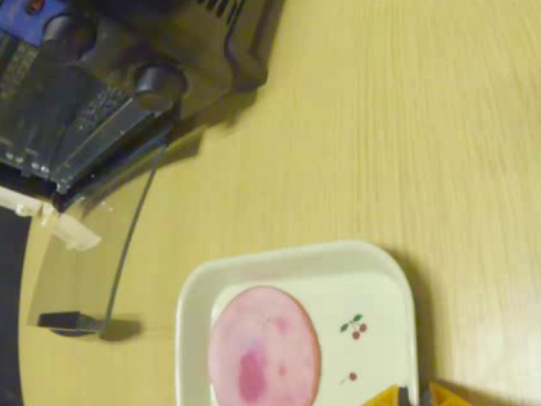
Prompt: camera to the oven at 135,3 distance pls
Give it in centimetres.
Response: Approximately 20 centimetres.

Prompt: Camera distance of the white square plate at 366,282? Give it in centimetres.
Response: It's about 16 centimetres away.

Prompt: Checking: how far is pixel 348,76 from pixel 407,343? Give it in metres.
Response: They're about 0.17 metres apart.

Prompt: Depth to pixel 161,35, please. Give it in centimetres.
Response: Somewhere near 22 centimetres.

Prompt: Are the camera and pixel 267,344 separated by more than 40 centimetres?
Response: no

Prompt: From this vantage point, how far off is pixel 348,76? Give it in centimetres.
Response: Around 22 centimetres.

